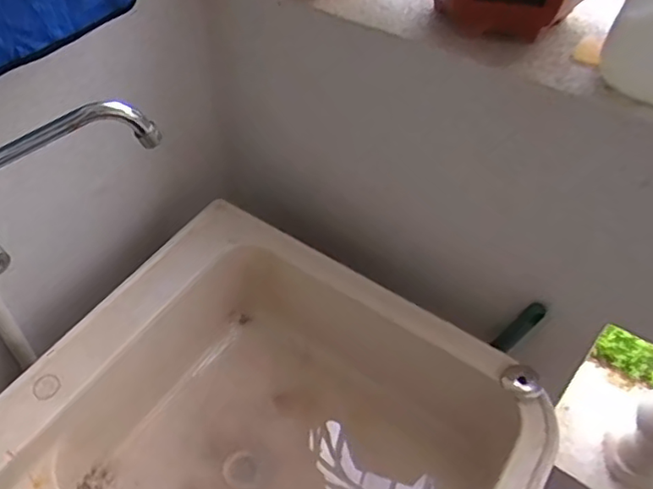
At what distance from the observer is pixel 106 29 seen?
76.5 centimetres

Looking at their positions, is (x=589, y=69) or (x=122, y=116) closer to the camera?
(x=122, y=116)

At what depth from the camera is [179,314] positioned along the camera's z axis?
93.0 centimetres

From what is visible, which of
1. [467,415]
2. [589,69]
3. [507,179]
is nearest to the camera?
[589,69]

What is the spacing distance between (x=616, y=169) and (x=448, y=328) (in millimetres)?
309

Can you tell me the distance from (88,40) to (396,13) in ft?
1.322

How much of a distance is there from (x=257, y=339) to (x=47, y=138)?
1.893ft

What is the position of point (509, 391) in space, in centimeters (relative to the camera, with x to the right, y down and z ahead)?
(23.3, 18.9, 84.5)

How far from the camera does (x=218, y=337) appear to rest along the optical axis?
0.991 meters

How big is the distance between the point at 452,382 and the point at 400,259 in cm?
21.8

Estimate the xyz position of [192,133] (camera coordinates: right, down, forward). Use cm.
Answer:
(-22.8, -18.8, 98.6)

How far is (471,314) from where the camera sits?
995 millimetres

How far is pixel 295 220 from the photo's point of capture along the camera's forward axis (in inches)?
42.33

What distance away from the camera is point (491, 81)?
27.92 inches

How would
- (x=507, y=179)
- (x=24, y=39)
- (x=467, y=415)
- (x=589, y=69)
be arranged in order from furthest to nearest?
(x=467, y=415) → (x=507, y=179) → (x=589, y=69) → (x=24, y=39)

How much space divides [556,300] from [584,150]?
251 mm

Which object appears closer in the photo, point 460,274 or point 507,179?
point 507,179

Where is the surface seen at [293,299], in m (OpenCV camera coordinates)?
(-0.059, 0.090, 1.011)

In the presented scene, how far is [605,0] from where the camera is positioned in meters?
0.777

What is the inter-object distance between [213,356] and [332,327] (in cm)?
19.9

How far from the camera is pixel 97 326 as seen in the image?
2.808ft

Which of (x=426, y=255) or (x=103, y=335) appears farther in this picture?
(x=426, y=255)

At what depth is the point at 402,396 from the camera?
0.949m
